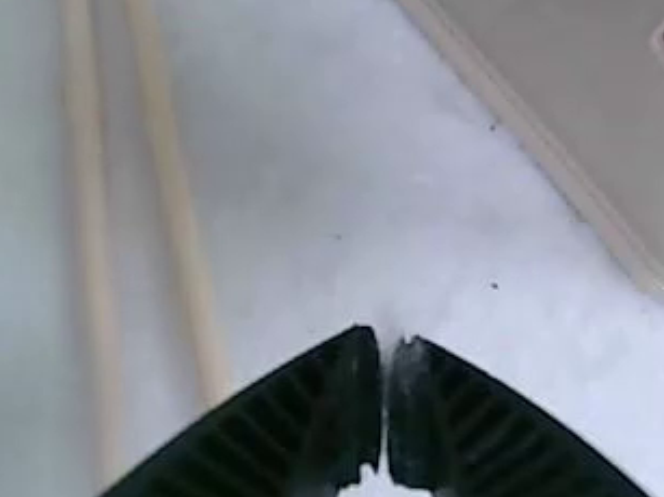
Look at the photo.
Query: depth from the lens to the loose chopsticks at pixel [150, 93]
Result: 7.6 inches
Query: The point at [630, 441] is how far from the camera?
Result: 7.4 inches
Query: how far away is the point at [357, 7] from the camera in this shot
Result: 7.9 inches
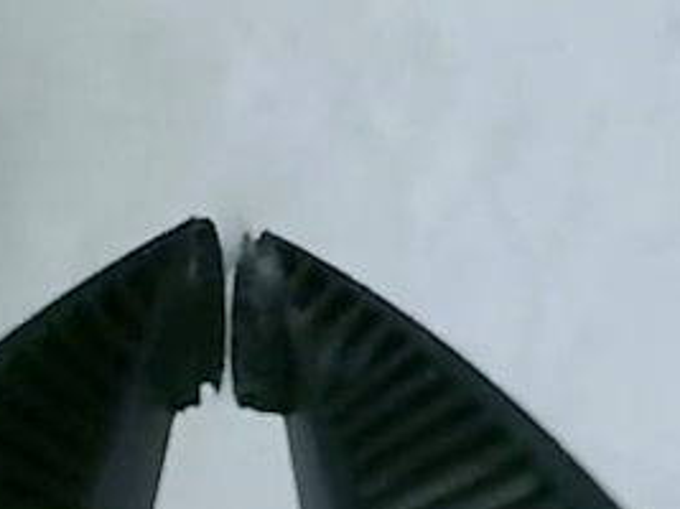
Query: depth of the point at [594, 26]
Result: 8.4 inches
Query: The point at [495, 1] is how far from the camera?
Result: 8.1 inches
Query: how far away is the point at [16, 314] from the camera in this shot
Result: 6.8 inches
